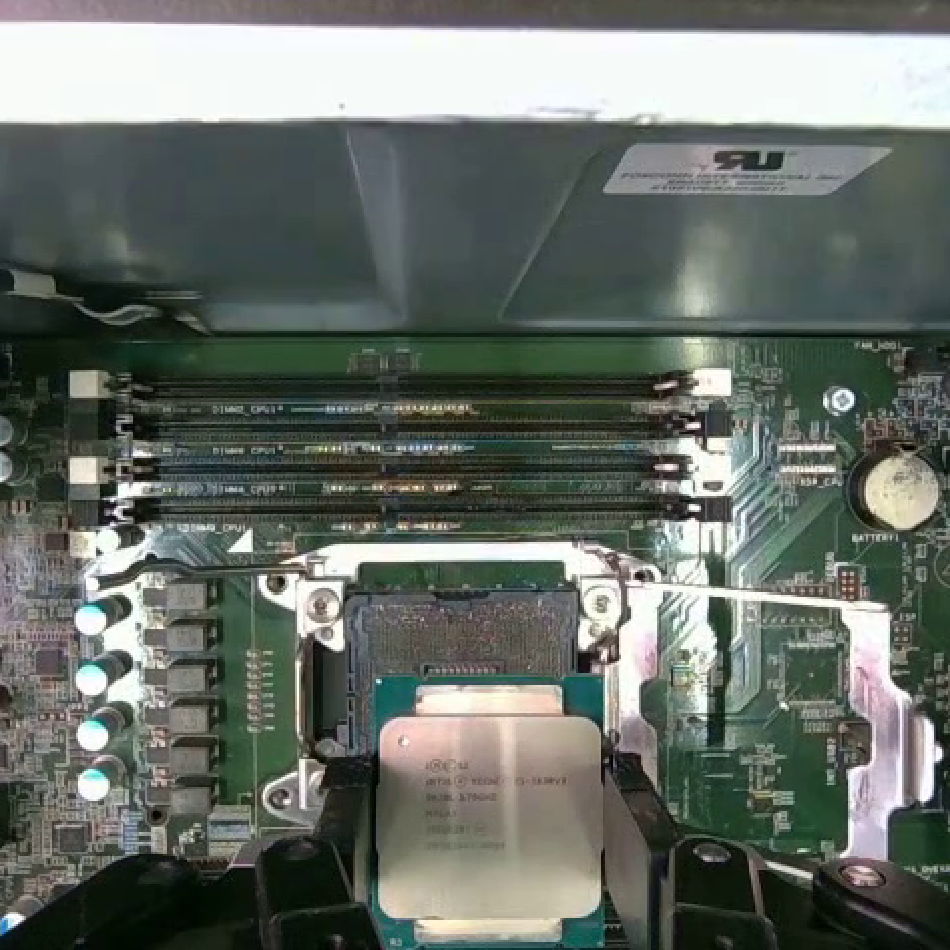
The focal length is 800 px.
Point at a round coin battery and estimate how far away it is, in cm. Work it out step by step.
Pixel: (900, 491)
Edges: (844, 488), (940, 488)
Span in pixels = 940 - 844 = 96 px
True span ≈ 2.4 cm
Distance from the camera = focal length · true span / span in pixels = 800 · 2.4 / 96 = 20.0 cm
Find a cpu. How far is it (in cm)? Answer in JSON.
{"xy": [489, 814], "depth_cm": 14.9}
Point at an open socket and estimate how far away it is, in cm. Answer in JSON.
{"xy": [464, 629], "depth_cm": 20.2}
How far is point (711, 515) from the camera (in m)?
0.189
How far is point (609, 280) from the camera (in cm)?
15.4
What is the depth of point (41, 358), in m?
0.201
